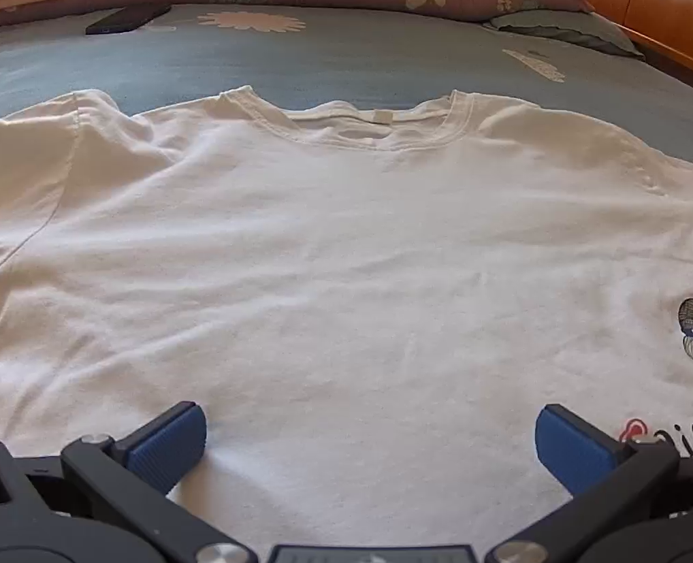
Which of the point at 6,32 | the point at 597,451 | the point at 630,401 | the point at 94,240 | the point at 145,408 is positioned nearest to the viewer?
the point at 597,451

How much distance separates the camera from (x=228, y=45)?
51.2 centimetres

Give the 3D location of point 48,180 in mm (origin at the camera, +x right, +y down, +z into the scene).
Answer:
(-158, -54, 232)

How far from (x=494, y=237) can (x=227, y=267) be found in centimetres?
14.1

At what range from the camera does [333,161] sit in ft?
1.023

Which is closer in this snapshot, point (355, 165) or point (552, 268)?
point (552, 268)

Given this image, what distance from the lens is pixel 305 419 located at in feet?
0.526

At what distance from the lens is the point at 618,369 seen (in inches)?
7.62

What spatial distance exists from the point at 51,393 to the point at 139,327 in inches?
1.69

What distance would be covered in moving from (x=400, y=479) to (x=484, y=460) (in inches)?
1.18

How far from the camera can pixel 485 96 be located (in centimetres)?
40.8

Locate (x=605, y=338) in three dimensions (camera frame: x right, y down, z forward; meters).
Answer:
(0.118, 0.026, 0.209)

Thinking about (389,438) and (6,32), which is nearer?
(389,438)

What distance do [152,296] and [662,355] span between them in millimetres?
226

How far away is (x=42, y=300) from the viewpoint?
0.577 ft

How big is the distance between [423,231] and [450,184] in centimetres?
6.2

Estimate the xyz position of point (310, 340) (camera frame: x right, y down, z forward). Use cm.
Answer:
(-1.3, 2.2, 18.9)

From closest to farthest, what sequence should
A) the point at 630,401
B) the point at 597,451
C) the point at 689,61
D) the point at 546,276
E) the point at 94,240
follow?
the point at 597,451 → the point at 630,401 → the point at 94,240 → the point at 546,276 → the point at 689,61

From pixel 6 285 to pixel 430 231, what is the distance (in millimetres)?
205

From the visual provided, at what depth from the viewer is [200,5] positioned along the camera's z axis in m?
0.731

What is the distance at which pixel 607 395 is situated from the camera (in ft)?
0.595

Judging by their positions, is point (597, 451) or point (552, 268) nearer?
point (597, 451)

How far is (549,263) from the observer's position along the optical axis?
252 millimetres
